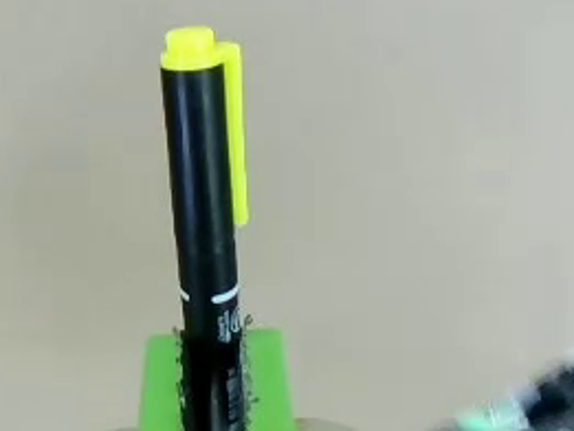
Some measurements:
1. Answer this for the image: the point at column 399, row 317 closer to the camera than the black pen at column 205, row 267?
No.
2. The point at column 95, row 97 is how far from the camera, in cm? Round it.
About 27 centimeters.
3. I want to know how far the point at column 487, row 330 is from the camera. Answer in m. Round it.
I'd estimate 0.33 meters.
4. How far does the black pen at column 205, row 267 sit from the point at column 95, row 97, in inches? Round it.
It comes to 6 inches.
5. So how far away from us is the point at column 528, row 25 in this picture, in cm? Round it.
About 28 centimeters from the camera.
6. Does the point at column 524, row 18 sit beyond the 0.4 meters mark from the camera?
No.
